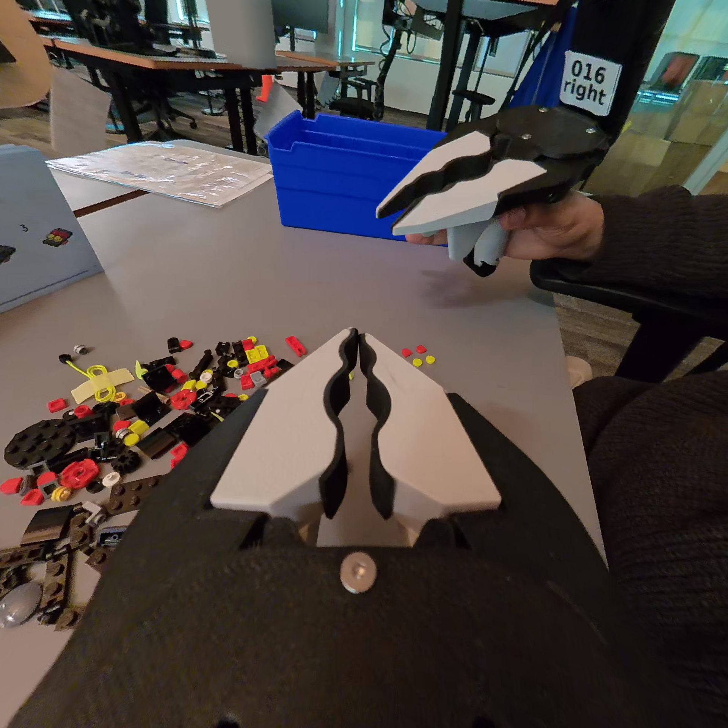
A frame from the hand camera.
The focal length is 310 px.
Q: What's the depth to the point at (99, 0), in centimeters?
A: 156.0 cm.
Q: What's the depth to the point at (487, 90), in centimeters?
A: 455.1 cm.
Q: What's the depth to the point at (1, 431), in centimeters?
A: 18.6 cm.
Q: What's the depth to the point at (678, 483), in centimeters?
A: 16.1 cm.
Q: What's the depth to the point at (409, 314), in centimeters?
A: 31.9 cm.
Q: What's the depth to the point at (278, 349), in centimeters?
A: 26.2 cm.
